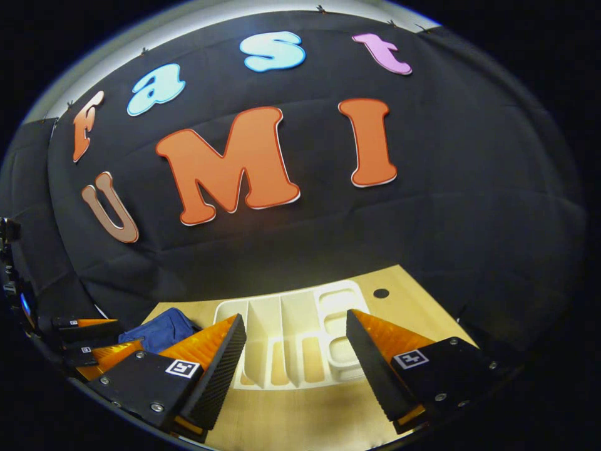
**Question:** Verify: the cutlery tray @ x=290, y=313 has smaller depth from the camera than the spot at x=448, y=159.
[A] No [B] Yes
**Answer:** B

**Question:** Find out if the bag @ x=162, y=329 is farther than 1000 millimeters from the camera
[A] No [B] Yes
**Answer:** A

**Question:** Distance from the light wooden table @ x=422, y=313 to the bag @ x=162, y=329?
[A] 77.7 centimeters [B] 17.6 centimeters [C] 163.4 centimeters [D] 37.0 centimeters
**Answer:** A

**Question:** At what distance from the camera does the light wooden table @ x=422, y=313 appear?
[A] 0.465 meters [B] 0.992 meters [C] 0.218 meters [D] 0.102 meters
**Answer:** A

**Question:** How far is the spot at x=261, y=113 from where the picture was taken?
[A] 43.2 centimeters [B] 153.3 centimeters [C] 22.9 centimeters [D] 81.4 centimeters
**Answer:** A

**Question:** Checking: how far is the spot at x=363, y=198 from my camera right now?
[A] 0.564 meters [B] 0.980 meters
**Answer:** A

